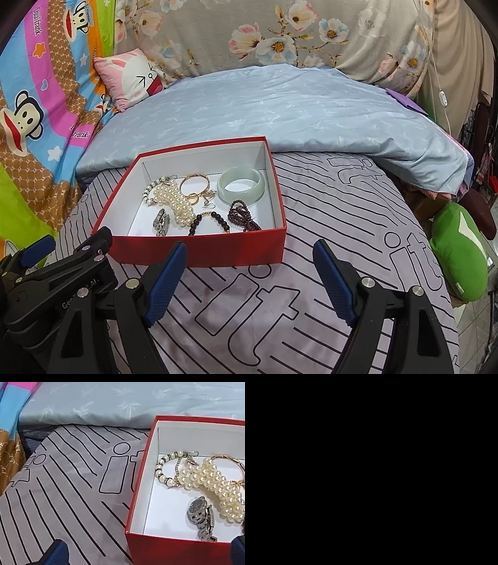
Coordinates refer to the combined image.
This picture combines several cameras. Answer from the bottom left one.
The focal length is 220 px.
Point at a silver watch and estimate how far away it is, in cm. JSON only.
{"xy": [201, 518], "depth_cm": 22.9}
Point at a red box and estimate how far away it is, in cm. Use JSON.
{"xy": [204, 558], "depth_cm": 16.6}
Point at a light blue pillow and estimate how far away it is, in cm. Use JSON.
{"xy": [201, 382], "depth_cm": 44.9}
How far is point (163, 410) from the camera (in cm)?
35.7
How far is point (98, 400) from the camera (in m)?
0.40
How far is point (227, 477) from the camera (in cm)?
28.4
